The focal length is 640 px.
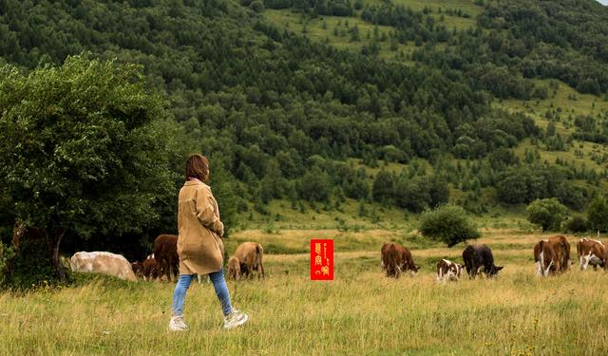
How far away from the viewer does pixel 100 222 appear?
2453 centimetres

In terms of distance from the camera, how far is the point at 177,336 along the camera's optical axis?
9.94 m

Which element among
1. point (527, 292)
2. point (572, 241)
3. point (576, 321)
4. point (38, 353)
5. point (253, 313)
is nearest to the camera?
point (38, 353)

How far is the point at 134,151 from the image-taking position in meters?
22.9

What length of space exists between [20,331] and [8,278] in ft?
41.2

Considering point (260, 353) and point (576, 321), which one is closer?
point (260, 353)

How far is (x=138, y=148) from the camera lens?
2288 cm

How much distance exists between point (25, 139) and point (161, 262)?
9494mm

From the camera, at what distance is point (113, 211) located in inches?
904

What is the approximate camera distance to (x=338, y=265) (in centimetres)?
4541

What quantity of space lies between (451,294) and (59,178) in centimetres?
1291

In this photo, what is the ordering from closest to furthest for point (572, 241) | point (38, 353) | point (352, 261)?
1. point (38, 353)
2. point (352, 261)
3. point (572, 241)

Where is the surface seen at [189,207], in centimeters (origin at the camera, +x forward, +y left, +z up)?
(1082, 192, -49)

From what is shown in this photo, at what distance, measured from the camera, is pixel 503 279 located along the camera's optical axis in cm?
2231

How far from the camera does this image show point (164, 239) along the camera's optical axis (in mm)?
28281

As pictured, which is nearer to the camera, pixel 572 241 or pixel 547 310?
pixel 547 310

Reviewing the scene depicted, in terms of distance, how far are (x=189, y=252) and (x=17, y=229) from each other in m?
13.5

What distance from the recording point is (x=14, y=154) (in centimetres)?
2097

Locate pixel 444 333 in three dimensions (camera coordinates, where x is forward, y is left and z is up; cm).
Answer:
(1035, -225, -250)

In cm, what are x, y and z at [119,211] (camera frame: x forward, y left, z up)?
(2298, 659, -119)

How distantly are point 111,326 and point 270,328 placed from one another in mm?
2724

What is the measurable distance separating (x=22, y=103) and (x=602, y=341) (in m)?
18.3

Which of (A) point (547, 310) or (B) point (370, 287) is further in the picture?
(B) point (370, 287)
